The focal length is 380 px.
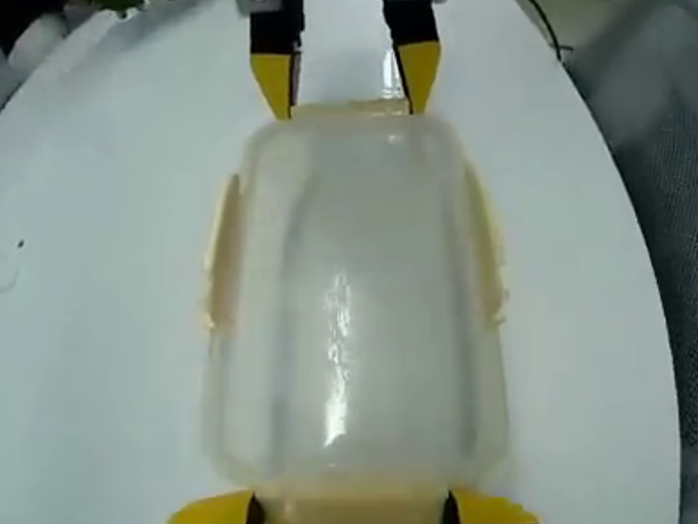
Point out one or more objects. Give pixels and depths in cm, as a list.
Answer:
- round white tabletop (74, 329): 24.4 cm

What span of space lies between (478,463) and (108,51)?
2.851 ft

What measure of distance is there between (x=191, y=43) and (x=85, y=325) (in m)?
0.419

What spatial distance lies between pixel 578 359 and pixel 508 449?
65mm

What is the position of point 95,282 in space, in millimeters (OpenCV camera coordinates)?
(-206, 9, 261)

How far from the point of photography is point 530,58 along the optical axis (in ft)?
1.062

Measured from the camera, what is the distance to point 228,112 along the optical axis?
33.1 centimetres

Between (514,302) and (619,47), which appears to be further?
(619,47)

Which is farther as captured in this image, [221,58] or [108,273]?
[221,58]

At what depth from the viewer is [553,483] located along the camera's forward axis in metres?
0.149

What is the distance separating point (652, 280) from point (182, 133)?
15.99 inches

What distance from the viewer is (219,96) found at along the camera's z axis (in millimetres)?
351

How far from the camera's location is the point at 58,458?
194mm

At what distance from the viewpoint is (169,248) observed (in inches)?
10.25

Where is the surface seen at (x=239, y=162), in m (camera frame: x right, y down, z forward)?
(-0.087, -0.081, 0.291)

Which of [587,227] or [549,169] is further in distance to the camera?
[549,169]

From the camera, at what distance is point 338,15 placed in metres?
0.413

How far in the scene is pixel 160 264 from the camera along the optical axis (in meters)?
0.255
